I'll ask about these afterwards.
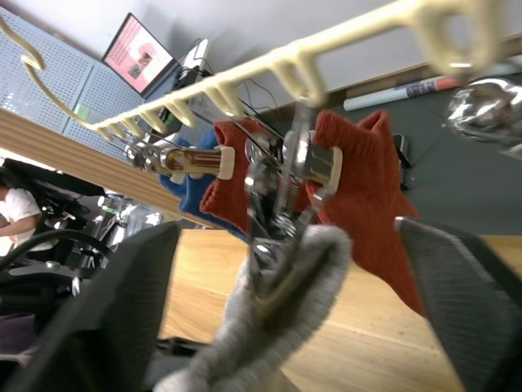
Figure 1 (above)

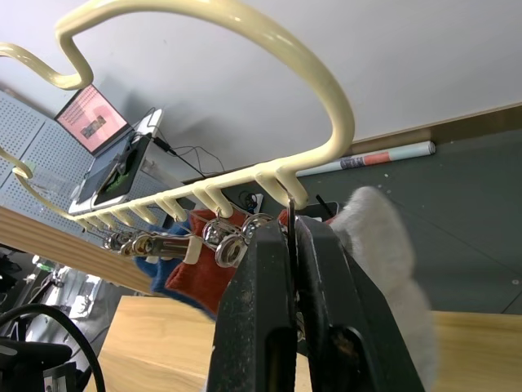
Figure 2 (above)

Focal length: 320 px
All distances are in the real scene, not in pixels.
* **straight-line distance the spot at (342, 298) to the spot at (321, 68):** 5.4 centimetres
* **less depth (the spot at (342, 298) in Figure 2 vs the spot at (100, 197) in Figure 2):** the spot at (342, 298) in Figure 2
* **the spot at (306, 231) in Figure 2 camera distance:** 8.5 centimetres
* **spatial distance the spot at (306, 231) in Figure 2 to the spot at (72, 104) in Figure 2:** 140.5 centimetres
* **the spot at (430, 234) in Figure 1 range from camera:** 8.6 centimetres
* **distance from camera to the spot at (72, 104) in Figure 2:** 122.4 centimetres
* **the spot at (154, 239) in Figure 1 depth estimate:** 8.5 centimetres
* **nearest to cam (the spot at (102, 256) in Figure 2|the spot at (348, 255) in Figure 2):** the spot at (348, 255) in Figure 2
